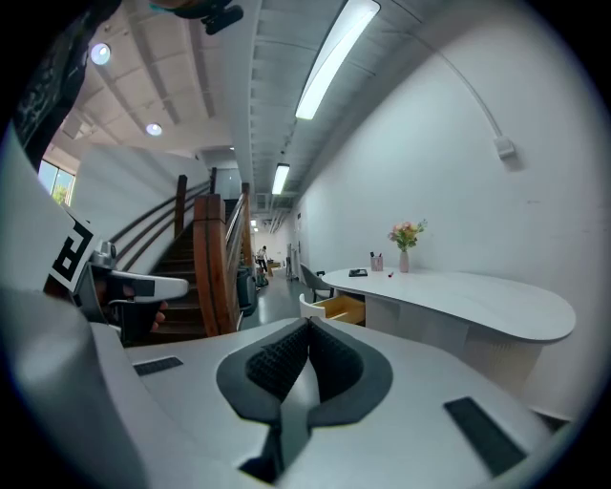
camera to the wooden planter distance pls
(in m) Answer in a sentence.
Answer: I can't answer that: there isn't a wooden planter in the photo.
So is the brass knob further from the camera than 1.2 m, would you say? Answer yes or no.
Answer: I can't tell, because I don't see any brass knob.
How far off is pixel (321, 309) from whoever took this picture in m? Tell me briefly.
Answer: About 0.591 m from the camera.
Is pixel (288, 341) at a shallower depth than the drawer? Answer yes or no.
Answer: yes
